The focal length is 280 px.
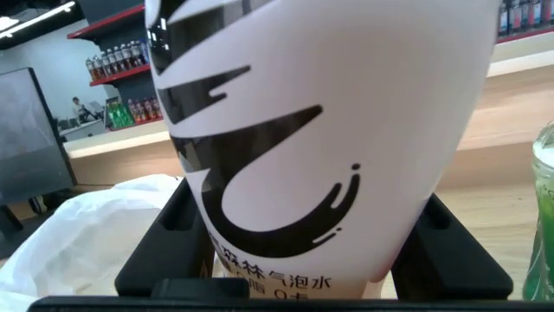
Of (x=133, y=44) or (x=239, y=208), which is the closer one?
(x=239, y=208)

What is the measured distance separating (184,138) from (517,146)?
0.620m

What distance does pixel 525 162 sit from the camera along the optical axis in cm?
45.4

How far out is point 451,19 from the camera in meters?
0.046

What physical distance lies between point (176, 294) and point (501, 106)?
59.3 centimetres

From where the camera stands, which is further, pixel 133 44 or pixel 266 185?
pixel 133 44

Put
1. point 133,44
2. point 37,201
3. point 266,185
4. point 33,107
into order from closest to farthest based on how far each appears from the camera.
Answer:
1. point 266,185
2. point 33,107
3. point 37,201
4. point 133,44

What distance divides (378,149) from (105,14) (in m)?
2.525

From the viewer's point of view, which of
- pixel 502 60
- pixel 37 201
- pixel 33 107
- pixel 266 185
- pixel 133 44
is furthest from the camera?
pixel 133 44

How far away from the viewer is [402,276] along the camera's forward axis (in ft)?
0.282

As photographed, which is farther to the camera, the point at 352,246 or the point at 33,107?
the point at 33,107

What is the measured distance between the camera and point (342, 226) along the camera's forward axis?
6.4 centimetres

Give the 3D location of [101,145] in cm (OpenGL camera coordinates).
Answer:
(-39.3, 2.4, -63.9)

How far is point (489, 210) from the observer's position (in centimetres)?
38.8

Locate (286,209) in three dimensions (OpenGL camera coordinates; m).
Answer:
(0.002, -0.012, -0.062)

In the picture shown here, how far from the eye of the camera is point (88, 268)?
491mm

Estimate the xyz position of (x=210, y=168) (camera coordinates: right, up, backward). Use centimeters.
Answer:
(-1.4, -0.3, -6.2)

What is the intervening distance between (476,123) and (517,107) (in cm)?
6.1

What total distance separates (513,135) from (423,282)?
575 millimetres

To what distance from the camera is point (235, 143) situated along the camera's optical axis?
0.184 feet

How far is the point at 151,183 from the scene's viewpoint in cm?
54.4

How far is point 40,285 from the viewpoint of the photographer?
0.418 meters

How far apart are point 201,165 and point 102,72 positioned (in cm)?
243.4
